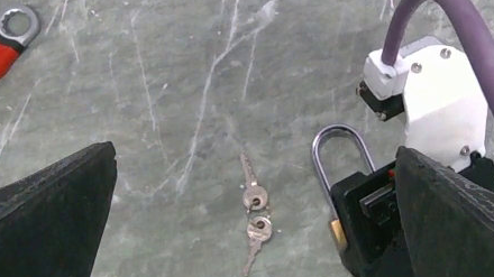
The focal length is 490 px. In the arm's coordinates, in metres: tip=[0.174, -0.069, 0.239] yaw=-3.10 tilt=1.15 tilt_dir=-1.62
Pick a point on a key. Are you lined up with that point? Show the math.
Key: at (259, 224)
Where the gripper would land if lowered straight down: (207, 197)
Offset right in the picture ≈ 0.041 m
Offset up in the picture ≈ -0.021 m
Picture right, in the arm's axes = (cos(yaw), sin(yaw)) = (cos(-3.10), sin(-3.10)) = (-0.999, -0.042)
Picture up, in the arm's axes = (-sin(yaw), cos(yaw)) = (0.042, -0.999)
Move = offset right × picture right + offset up × picture up = 0.041 × (-0.999, -0.042) + (-0.021) × (0.042, -0.999) = (-0.042, 0.019) m
New position = tip + move = (0.174, -0.069) + (-0.042, 0.019) = (0.132, -0.050) m
Distance to move = √((-0.042)² + 0.019²) = 0.046 m
Lined up (within 0.02 m)? 0.046 ≥ 0.02, so no
